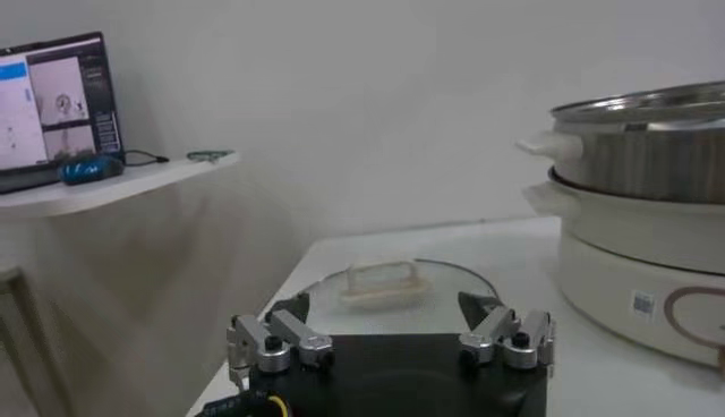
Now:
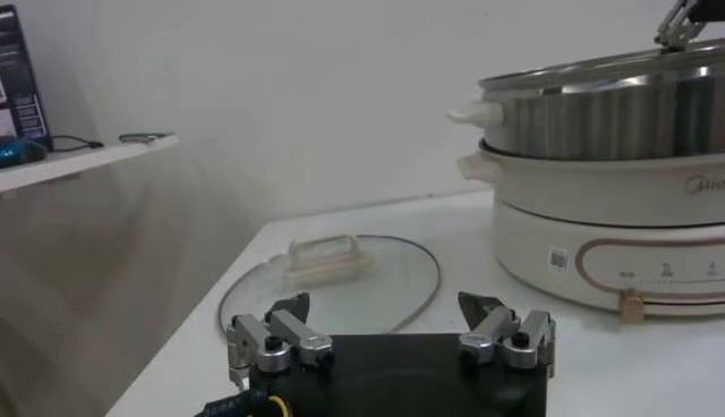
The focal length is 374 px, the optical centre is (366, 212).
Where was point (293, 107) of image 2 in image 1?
[349, 127]
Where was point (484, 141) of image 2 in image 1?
[554, 171]
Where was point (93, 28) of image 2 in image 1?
[167, 52]
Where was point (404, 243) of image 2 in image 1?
[460, 270]
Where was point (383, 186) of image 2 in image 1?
[435, 208]
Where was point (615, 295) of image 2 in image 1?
[714, 350]
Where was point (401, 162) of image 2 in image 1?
[455, 185]
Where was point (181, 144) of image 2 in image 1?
[239, 160]
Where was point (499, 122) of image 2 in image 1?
[578, 157]
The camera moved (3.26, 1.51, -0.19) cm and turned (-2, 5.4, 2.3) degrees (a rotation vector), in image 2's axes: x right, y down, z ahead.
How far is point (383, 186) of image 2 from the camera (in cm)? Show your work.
In image 1: (435, 208)
Lens distortion: small
With the camera's turn undone = (435, 208) rotated by (2, -5.4, -2.3) degrees = (399, 193)
Shift in x = 399 − 383 = 16 px
Pixels from centre = 399 − 366 = 33 px
Depth = (focal length × move right − pixels from centre × move ahead) ÷ shift = (374 × 3.26 − 33 × (-0.19)) ÷ 16 = (1219.24 − (-6.27)) ÷ 16 = 1225.51 ÷ 16 = 76.6 cm
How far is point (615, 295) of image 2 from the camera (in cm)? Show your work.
In image 1: (714, 350)
Lens distortion: small
With the camera's turn undone = (714, 350) rotated by (2, -5.4, -2.3) degrees = (655, 313)
Shift in x = 655 − 615 = 40 px
Pixels from centre = 655 − 366 = 289 px
Depth = (focal length × move right − pixels from centre × move ahead) ÷ shift = (374 × 3.26 − 289 × (-0.19)) ÷ 40 = (1219.24 − (-54.91)) ÷ 40 = 1274.15 ÷ 40 = 31.9 cm
